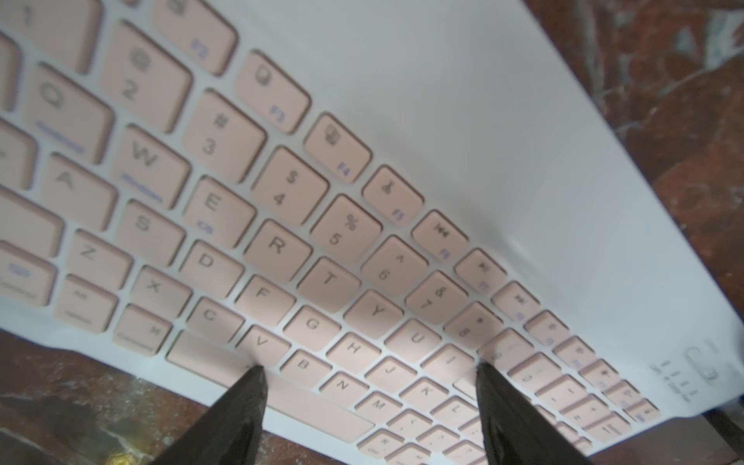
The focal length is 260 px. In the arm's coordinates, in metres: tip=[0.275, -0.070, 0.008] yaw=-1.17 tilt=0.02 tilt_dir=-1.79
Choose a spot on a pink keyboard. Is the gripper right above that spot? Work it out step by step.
Pink keyboard: at (228, 247)
Going straight down, the gripper lands at: (370, 378)
Gap right in the picture: about -0.038 m
Gap up in the picture: about 0.053 m
Picture right, in the arm's axes = (cos(yaw), sin(yaw)) = (cos(-1.17), sin(-1.17)) = (0.390, -0.921)
Picture up, in the arm's axes = (-sin(yaw), cos(yaw)) = (0.921, 0.390)
Move = gap right * picture right + gap up * picture up = -0.038 * (0.390, -0.921) + 0.053 * (0.921, 0.390) = (0.034, 0.056) m
New position = tip + move = (0.275, -0.070) + (0.034, 0.056) = (0.309, -0.014) m
Distance to move = sqrt(0.034^2 + 0.056^2) = 0.066 m
Lined up (within 0.02 m)? 0.066 >= 0.02, so no
